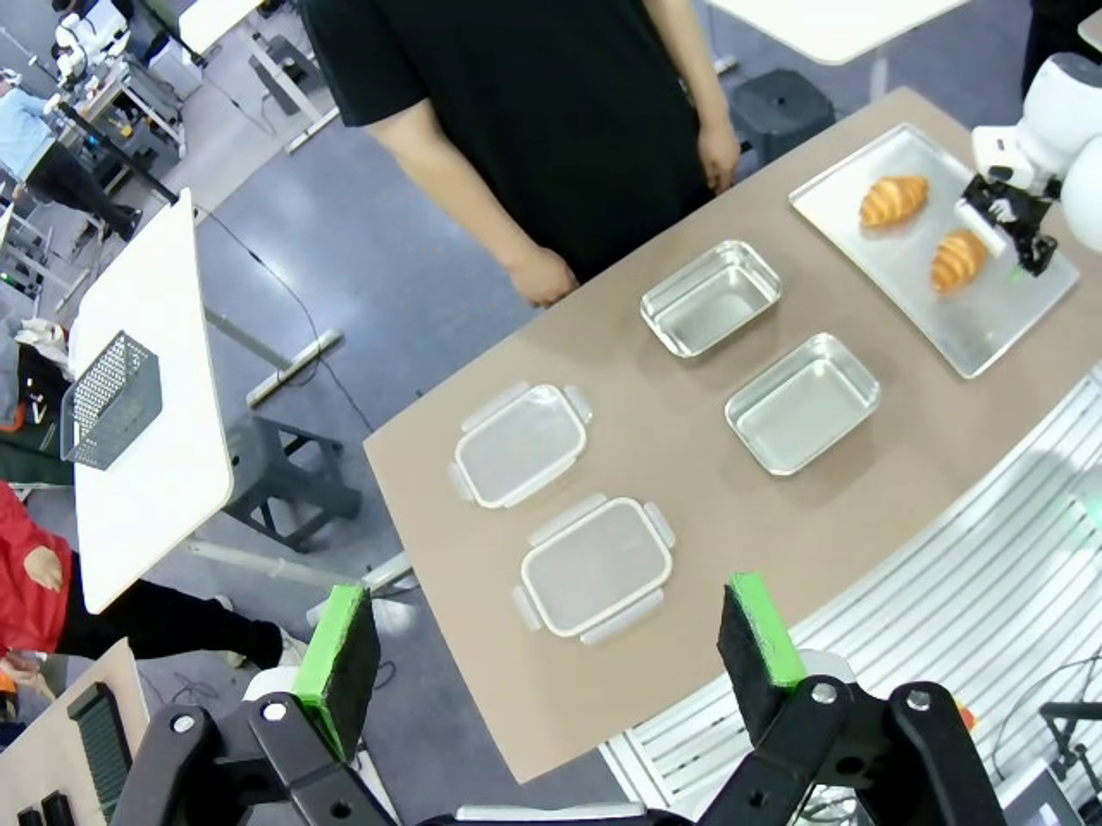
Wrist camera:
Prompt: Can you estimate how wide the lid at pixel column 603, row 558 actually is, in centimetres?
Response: Looks like 14.8 cm.

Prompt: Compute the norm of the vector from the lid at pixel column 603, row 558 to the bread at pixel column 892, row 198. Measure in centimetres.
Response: roughly 68.5 cm

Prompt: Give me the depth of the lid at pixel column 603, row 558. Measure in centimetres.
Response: It's 81.2 cm away.

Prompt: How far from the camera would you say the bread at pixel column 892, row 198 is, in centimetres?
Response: The camera is 80.7 cm from the bread at pixel column 892, row 198.

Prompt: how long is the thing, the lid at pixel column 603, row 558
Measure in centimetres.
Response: About 20.8 cm.

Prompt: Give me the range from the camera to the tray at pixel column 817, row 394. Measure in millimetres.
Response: Maybe 791 mm.

